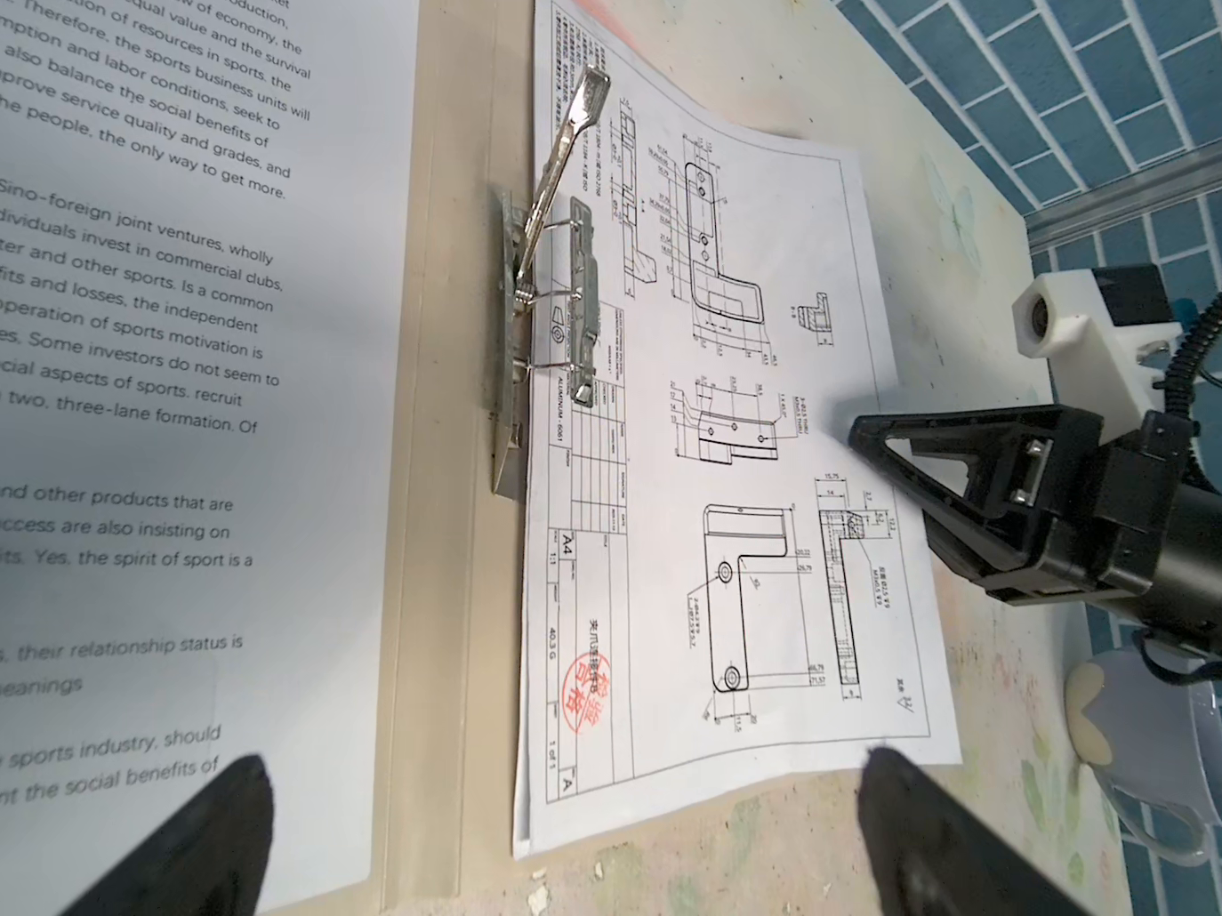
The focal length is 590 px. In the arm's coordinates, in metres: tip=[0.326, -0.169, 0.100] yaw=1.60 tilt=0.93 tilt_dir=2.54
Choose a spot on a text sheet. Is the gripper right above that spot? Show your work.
Text sheet: pixel (53, 265)
Spot straight below the gripper: (353, 695)
Offset right in the image ≈ -0.077 m
Offset up in the image ≈ 0.094 m
Image right, in the arm's axes = (cos(yaw), sin(yaw)) = (cos(1.60), sin(1.60)) = (-0.029, 1.000)
Image up, in the arm's axes = (-sin(yaw), cos(yaw)) = (-1.000, -0.029)
Move = offset right * image right + offset up * image up = -0.077 * (-0.029, 1.000) + 0.094 * (-1.000, -0.029) = (-0.092, -0.080) m
Target = tip + move = (0.326, -0.169) + (-0.092, -0.080) = (0.234, -0.249) m
Length of the move = sqrt((-0.092)^2 + (-0.080)^2) = 0.122 m
Lined up (within 0.02 m)? 0.122 >= 0.02, so no
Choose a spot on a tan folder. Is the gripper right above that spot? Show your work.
Tan folder: pixel (452, 403)
Spot straight below the gripper: (353, 695)
Offset right in the image ≈ 0.025 m
Offset up in the image ≈ 0.080 m
Image right, in the arm's axes = (cos(yaw), sin(yaw)) = (cos(1.60), sin(1.60)) = (-0.029, 1.000)
Image up, in the arm's axes = (-sin(yaw), cos(yaw)) = (-1.000, -0.029)
Move = offset right * image right + offset up * image up = 0.025 * (-0.029, 1.000) + 0.080 * (-1.000, -0.029) = (-0.081, 0.023) m
Target = tip + move = (0.326, -0.169) + (-0.081, 0.023) = (0.245, -0.146) m
Length of the move = sqrt((-0.081)^2 + 0.023^2) = 0.084 m
Lined up (within 0.02 m)? 0.084 >= 0.02, so no
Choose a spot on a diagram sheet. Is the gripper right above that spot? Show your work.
Diagram sheet: pixel (701, 403)
Spot straight below the gripper: (353, 695)
Offset right in the image ≈ 0.150 m
Offset up in the image ≈ 0.101 m
Image right, in the arm's axes = (cos(yaw), sin(yaw)) = (cos(1.60), sin(1.60)) = (-0.029, 1.000)
Image up, in the arm's axes = (-sin(yaw), cos(yaw)) = (-1.000, -0.029)
Move = offset right * image right + offset up * image up = 0.150 * (-0.029, 1.000) + 0.101 * (-1.000, -0.029) = (-0.105, 0.147) m
Target = tip + move = (0.326, -0.169) + (-0.105, 0.147) = (0.221, -0.022) m
Length of the move = sqrt((-0.105)^2 + 0.147^2) = 0.181 m
Lined up (within 0.02 m)? 0.181 >= 0.02, so no
